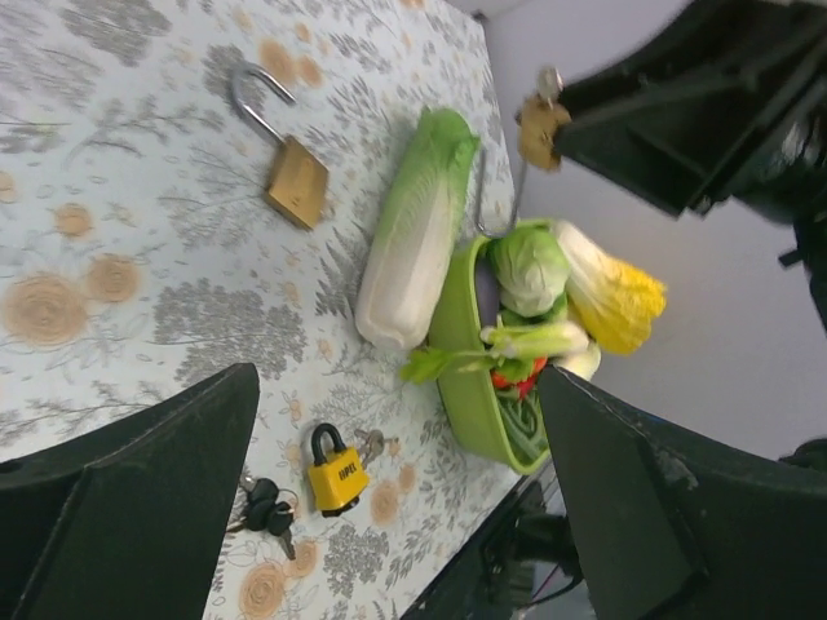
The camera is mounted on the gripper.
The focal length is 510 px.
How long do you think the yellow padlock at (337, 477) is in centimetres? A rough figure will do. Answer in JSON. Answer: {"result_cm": 7}
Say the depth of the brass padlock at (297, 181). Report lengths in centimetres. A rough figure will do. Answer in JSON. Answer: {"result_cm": 42}
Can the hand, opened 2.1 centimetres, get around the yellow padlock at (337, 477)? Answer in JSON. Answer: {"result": false}
